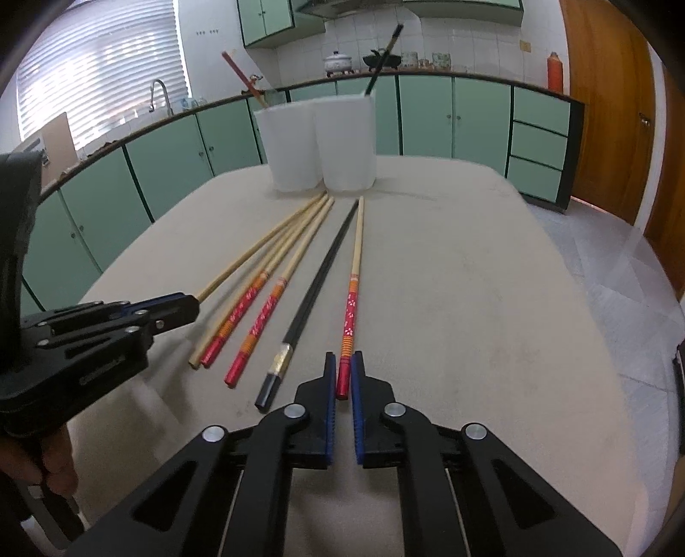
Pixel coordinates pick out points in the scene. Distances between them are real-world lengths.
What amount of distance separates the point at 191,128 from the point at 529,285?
1.723 meters

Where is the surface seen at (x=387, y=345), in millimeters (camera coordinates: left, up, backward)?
(-25, -30, -143)

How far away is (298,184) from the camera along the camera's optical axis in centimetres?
32.9

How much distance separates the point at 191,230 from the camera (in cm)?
30.2

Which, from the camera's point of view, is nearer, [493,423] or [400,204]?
[493,423]

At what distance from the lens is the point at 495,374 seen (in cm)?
11.8

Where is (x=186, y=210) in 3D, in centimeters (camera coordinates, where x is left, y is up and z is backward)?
(26.5, 13.8, -37.3)

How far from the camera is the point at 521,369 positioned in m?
0.116

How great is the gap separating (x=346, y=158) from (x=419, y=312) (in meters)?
0.215

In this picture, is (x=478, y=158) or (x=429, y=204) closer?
(x=429, y=204)

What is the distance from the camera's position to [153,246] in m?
0.295

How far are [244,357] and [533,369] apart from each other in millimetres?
167

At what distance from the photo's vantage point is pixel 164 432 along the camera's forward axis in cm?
11.0

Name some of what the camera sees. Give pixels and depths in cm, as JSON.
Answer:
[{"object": "red-handled chopstick", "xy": [353, 296], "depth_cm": 16.7}]

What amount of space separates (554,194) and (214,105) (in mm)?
2214

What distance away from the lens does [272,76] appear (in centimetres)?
195.8

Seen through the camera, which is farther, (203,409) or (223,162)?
(223,162)

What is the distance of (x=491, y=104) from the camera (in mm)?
1053
